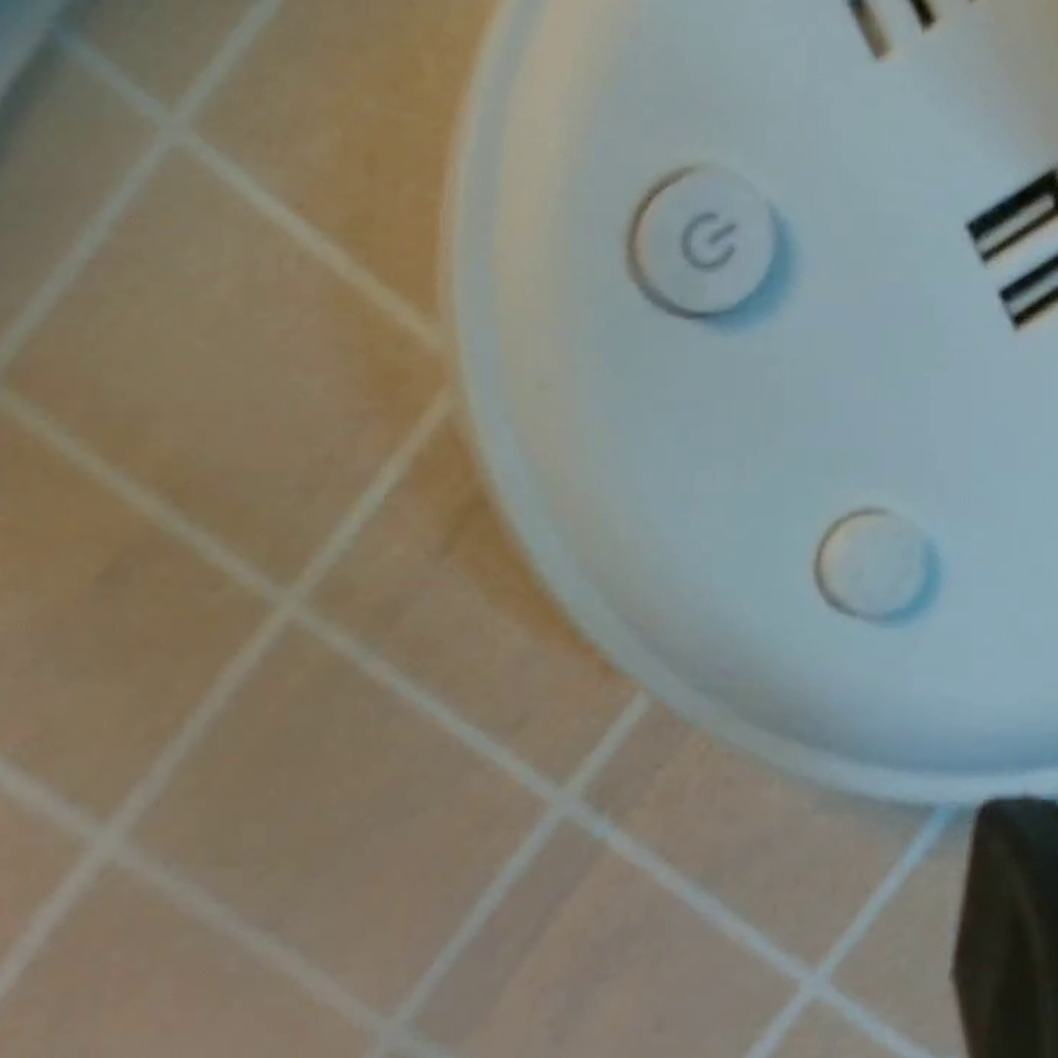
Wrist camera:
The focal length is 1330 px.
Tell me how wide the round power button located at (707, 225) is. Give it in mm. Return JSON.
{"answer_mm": 16}
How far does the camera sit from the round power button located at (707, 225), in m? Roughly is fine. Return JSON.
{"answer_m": 0.15}
